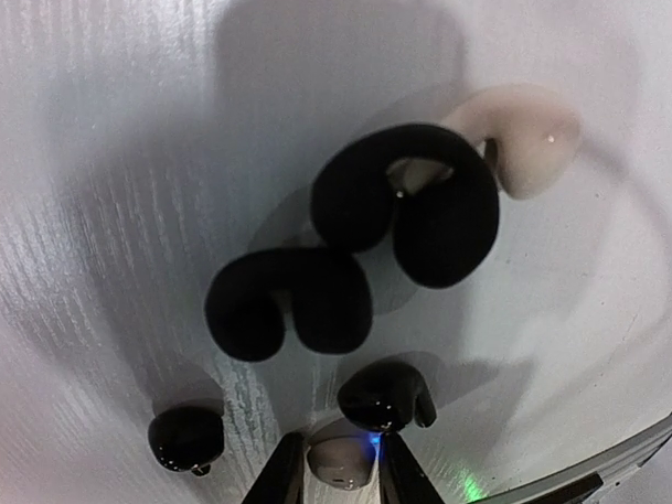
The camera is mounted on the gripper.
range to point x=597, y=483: 0.19 m
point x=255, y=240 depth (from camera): 0.06 m
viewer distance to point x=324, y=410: 0.09 m
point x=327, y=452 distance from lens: 0.09 m
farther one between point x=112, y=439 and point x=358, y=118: Point x=112, y=439
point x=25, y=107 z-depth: 0.04 m
